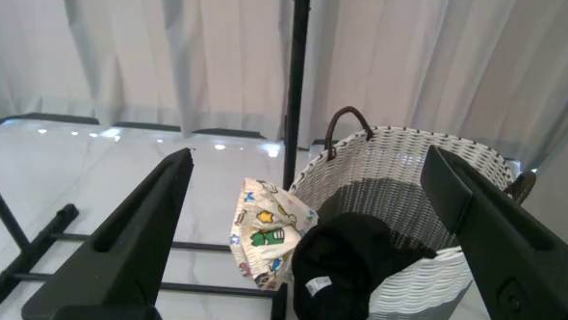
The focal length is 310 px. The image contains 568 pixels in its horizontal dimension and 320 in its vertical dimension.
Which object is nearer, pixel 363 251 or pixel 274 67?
pixel 363 251

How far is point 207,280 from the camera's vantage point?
0.859 metres

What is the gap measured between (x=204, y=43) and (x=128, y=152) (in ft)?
1.865

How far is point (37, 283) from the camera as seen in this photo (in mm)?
811

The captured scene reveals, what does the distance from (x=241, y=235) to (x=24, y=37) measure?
154.0 cm

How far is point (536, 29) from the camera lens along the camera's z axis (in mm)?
1149

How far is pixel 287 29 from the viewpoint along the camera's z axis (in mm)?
1234

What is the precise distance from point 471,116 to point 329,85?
634 millimetres

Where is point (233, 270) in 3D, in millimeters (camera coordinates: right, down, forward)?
(-145, 315, 889)

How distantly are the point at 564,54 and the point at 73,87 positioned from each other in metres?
2.091

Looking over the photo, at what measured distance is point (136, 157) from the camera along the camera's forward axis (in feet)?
4.305

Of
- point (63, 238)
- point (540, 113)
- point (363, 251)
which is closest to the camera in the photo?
point (363, 251)

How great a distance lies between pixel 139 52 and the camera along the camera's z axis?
1370 mm

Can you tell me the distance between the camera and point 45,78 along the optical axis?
145.4 cm

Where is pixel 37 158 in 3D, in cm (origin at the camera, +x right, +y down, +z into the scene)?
(-100.3, -0.6, 125.7)

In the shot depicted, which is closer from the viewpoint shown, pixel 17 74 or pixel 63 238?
pixel 63 238

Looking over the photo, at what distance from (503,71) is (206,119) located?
4.217ft

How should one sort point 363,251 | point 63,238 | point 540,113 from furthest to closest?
1. point 540,113
2. point 63,238
3. point 363,251

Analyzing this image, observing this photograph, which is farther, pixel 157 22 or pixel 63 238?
pixel 157 22

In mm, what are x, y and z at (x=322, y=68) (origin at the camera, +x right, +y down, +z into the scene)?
(157, -369, 1273)

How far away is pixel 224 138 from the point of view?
1.484 meters

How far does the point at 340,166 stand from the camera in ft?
2.202

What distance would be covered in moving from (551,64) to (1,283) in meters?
1.936
